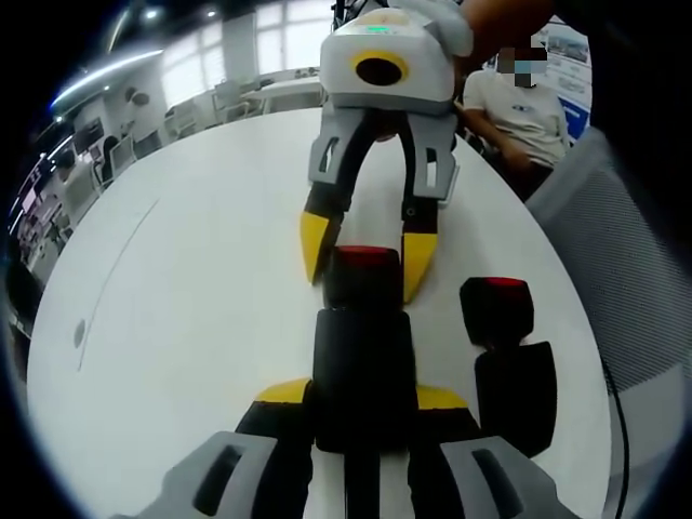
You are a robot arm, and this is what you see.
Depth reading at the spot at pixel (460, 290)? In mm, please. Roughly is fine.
~158 millimetres

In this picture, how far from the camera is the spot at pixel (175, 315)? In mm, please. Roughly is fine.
~144 millimetres

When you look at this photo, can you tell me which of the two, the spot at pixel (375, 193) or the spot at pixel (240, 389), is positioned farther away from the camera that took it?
the spot at pixel (375, 193)

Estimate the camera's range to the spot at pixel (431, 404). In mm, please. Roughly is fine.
~84 millimetres

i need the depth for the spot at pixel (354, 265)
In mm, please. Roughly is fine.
~143 millimetres

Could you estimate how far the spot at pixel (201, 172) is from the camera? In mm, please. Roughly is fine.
~293 millimetres

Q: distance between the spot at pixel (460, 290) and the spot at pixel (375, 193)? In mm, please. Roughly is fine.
~140 millimetres

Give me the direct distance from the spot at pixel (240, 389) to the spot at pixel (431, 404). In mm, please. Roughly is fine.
~111 millimetres

